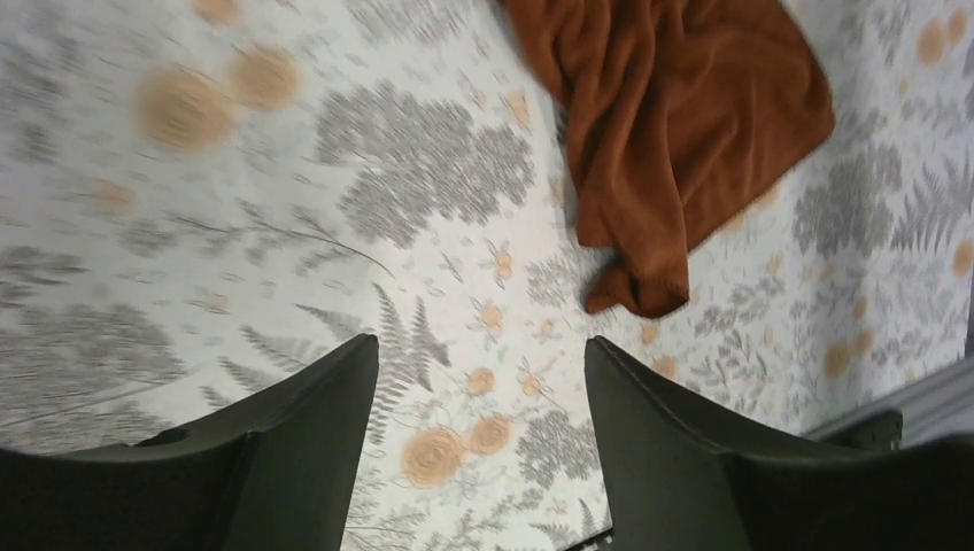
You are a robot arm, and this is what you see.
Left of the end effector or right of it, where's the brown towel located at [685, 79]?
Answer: right
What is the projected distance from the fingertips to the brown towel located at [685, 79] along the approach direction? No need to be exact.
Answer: 9 in
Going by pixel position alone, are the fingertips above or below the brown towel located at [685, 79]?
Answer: below
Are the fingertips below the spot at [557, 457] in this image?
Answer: no
